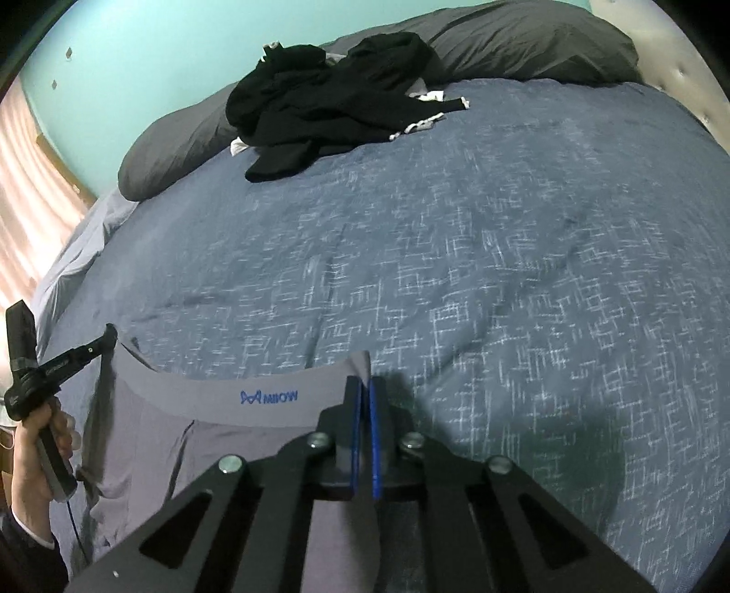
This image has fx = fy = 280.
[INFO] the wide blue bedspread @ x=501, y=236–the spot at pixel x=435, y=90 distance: 503 millimetres
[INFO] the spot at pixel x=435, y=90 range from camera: 449 millimetres
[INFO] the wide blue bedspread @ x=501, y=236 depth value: 182 millimetres
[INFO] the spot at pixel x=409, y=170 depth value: 276 millimetres
